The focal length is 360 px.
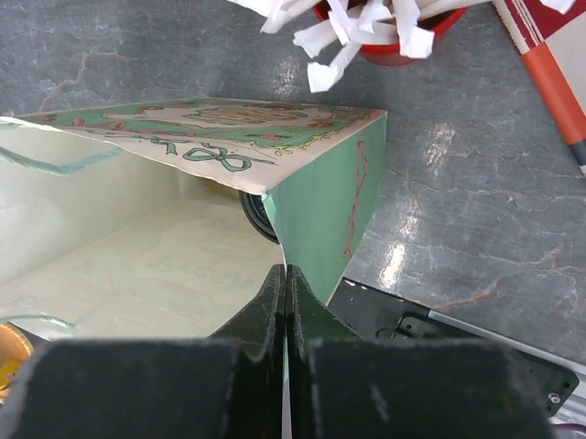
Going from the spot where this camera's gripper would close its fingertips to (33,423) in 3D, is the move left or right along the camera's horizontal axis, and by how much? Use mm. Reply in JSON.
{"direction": "left", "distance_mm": 20}

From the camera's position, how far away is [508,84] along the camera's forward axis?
1.076 ft

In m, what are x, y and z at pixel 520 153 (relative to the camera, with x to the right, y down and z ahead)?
(0.223, -0.065, 0.344)

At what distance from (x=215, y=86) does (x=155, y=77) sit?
80 mm

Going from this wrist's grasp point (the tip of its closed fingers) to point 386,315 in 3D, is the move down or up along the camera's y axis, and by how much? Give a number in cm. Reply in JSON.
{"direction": "down", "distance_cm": 9.7}

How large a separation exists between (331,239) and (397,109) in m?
0.224

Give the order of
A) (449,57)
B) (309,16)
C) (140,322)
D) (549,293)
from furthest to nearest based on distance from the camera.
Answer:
(549,293)
(309,16)
(449,57)
(140,322)

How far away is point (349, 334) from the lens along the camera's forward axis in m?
0.080

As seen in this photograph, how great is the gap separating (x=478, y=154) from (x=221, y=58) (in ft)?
0.954

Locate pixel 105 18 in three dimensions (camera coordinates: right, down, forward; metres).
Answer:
(-0.218, -0.237, 0.416)

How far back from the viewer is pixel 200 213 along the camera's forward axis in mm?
351

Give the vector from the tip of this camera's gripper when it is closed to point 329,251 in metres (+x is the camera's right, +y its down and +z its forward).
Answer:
(0.022, -0.004, 0.045)

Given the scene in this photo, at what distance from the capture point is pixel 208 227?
32.8 cm

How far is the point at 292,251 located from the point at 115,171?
0.218 m

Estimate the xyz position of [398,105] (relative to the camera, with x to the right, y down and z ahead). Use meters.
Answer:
(0.108, -0.116, 0.361)

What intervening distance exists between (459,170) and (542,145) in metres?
0.075

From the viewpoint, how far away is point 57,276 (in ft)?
0.806

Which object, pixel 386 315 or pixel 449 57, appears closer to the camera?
pixel 449 57

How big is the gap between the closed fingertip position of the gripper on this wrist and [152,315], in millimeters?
122

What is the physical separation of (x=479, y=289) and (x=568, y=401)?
175mm

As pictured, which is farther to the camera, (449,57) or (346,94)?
(346,94)

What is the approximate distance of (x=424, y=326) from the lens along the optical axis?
1.406ft

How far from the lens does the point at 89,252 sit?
0.275 metres

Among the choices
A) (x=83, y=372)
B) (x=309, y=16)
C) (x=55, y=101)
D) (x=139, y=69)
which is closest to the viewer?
(x=83, y=372)

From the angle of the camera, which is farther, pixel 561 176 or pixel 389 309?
pixel 389 309

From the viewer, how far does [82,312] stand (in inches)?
8.71

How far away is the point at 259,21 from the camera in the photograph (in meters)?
0.371
